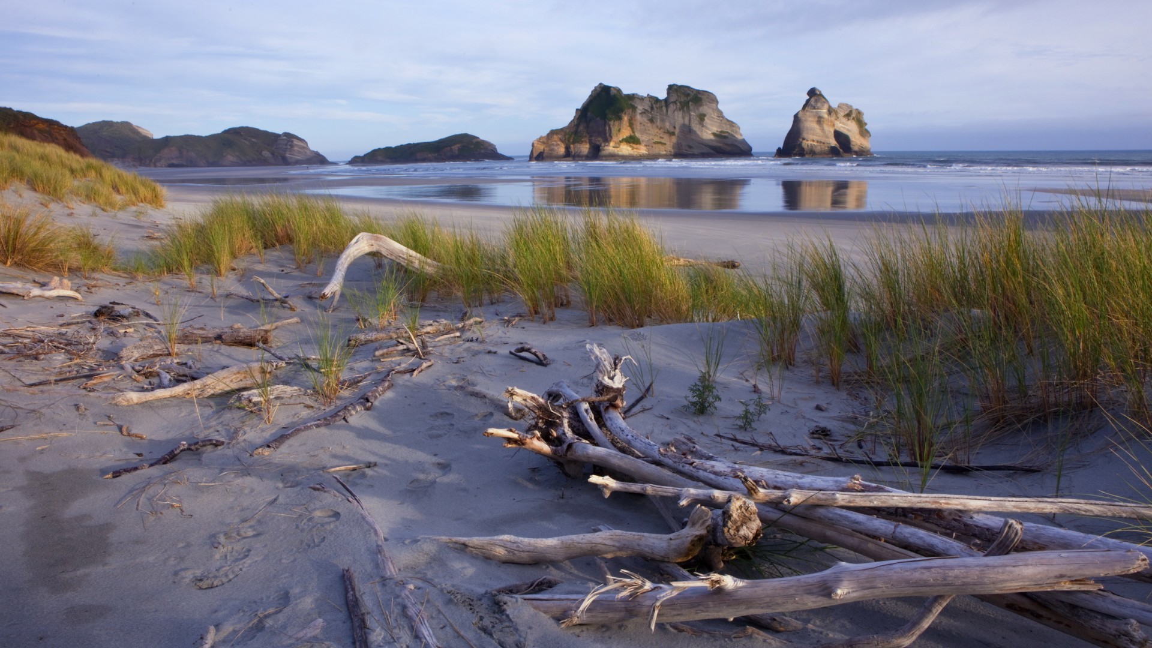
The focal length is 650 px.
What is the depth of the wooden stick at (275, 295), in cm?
524.6
